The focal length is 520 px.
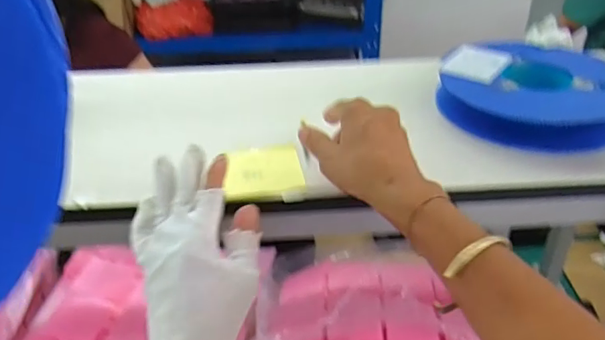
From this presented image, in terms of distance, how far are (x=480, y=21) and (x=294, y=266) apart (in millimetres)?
1390

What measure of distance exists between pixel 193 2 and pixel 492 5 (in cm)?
111.1

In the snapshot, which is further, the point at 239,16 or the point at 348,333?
the point at 239,16

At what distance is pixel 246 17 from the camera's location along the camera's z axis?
210.1 centimetres

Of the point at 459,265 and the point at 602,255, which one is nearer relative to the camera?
the point at 459,265

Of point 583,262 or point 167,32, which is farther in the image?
point 167,32

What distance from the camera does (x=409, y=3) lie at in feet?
7.058

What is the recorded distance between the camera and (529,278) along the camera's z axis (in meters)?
0.311

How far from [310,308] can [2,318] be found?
42.2 centimetres

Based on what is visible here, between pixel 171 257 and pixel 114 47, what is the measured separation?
1.034 m

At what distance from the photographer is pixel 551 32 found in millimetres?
639

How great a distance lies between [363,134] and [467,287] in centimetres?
13.8

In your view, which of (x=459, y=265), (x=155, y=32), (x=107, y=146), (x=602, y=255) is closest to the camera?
(x=459, y=265)

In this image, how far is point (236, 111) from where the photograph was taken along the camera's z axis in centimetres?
73.0

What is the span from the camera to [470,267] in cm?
32.5

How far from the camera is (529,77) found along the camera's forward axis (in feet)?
1.900

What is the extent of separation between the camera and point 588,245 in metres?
1.057

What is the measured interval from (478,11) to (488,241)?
174.3 centimetres

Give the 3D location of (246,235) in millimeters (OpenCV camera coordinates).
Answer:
(-43, 50, 397)

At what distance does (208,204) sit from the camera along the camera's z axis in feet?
1.333

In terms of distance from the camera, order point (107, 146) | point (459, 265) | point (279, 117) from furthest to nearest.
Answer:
point (279, 117)
point (107, 146)
point (459, 265)

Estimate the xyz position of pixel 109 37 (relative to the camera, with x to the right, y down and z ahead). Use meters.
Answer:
(-0.467, -0.322, 1.263)

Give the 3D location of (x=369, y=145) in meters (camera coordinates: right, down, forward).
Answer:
(0.051, -0.018, 0.392)
